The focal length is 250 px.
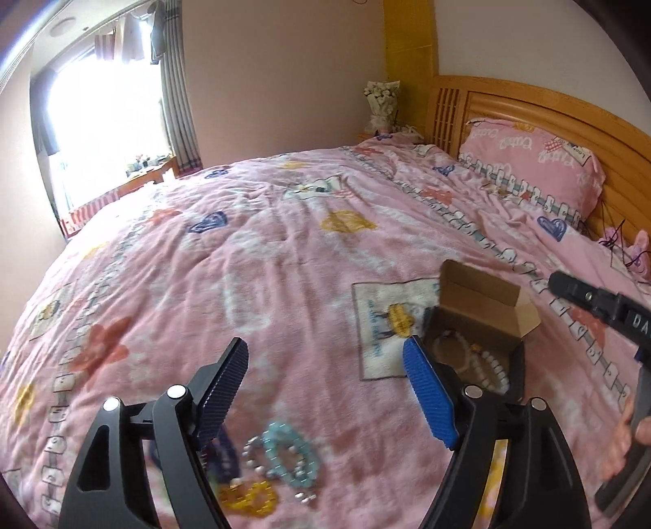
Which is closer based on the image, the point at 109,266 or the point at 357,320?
the point at 357,320

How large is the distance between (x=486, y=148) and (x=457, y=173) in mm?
221

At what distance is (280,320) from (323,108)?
1.737 meters

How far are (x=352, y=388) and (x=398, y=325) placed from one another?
0.117m

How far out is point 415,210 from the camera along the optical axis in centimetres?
61.5

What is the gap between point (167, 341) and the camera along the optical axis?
1.061ft

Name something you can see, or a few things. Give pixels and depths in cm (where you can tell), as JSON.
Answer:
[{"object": "flower bouquet", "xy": [383, 102], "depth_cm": 135.5}, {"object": "bright window", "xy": [106, 134]}, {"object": "turquoise bead bracelet", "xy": [287, 450]}, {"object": "small cardboard box", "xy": [482, 299], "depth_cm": 35.4}, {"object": "wooden headboard", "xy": [529, 106]}]

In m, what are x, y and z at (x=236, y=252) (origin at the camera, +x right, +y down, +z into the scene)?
(-0.183, -0.058, 0.498)

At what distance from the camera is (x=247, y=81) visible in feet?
4.165

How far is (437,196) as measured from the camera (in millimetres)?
688

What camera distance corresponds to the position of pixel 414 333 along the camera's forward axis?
327 millimetres

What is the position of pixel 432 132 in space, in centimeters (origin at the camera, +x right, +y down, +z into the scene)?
(66.4, -90.3, 123.1)

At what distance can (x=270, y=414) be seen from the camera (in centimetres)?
25.4

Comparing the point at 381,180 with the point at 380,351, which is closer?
the point at 380,351

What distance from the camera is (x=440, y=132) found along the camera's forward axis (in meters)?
1.172

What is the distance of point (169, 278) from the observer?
1.478 ft

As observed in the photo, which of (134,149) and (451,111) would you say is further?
(134,149)

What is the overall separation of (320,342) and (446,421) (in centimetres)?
26.2
